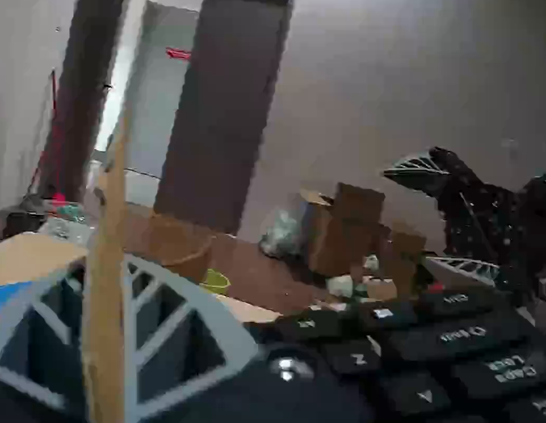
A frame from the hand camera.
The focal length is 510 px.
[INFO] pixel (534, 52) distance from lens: 4.35 m
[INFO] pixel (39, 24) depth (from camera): 3.10 m
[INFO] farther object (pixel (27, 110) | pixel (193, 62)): pixel (193, 62)
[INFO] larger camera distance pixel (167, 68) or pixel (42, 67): pixel (167, 68)
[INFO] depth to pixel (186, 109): 4.51 m
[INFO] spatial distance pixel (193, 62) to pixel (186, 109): 0.44 m
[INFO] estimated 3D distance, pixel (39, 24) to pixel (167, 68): 2.97 m
